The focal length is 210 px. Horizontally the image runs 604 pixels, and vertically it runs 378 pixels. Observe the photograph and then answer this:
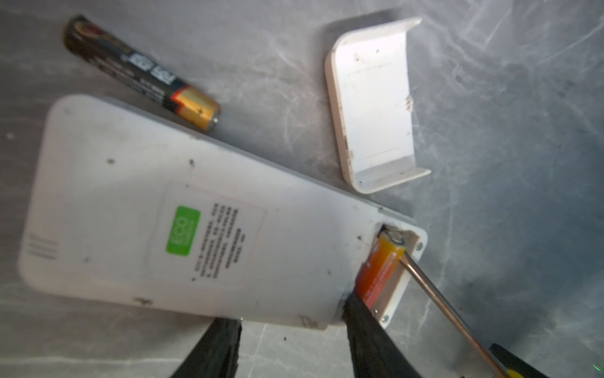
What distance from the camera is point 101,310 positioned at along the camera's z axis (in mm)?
83

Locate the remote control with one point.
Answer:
(161, 213)

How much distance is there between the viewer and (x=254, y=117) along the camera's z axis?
0.08 meters

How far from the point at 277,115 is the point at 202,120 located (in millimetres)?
28

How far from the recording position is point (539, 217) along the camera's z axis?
135 millimetres

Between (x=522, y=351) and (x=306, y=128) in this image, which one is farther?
(x=522, y=351)

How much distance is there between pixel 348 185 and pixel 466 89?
7.0 cm

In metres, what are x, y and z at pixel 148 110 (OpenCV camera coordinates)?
(-0.053, -0.025, 0.072)

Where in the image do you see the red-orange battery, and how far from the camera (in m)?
[380,269], 0.093 m

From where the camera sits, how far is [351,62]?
0.266ft

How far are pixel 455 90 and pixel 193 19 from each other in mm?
112

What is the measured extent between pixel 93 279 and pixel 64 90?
0.06 m

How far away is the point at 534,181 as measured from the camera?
5.00 inches

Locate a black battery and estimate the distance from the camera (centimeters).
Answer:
(138,72), 6.3 centimeters

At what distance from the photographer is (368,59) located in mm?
83

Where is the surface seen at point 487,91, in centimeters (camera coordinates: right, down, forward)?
(8.9, -4.4, 10.5)

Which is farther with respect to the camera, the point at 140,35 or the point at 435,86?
the point at 435,86

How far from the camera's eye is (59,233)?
0.189ft

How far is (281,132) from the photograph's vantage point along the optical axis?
8.5cm

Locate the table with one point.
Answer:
[508, 163]
